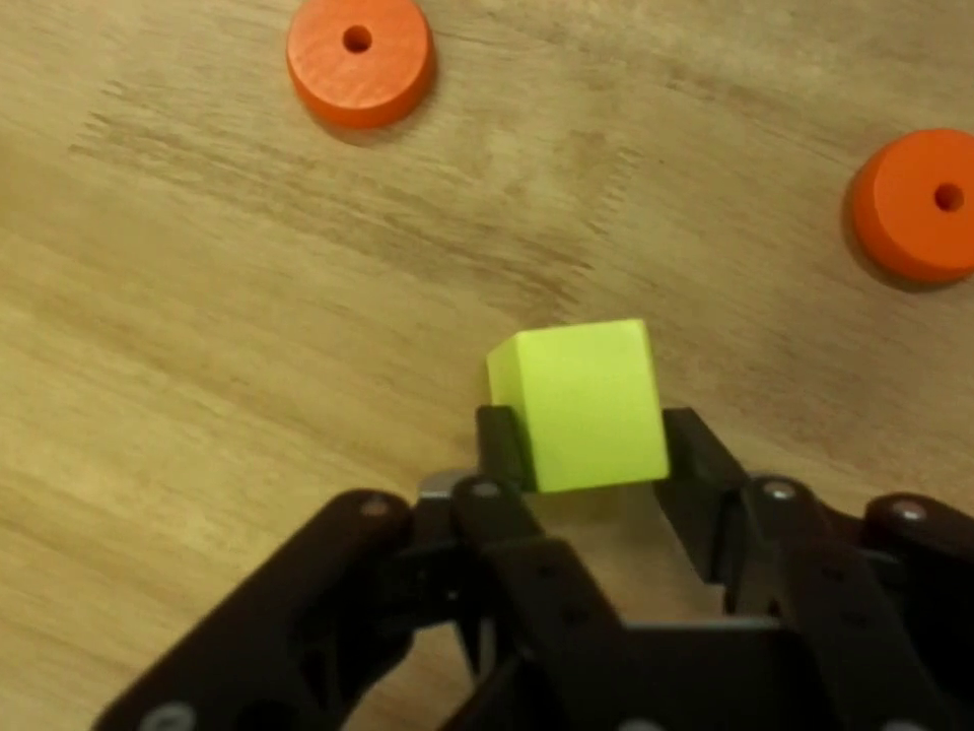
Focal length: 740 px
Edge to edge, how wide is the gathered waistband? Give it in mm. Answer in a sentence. I'd need a view that shows the gathered waistband, and this one doesn't.
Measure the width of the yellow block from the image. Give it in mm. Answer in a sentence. From the image, the width of the yellow block is estimated at 30 mm.
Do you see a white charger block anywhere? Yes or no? no
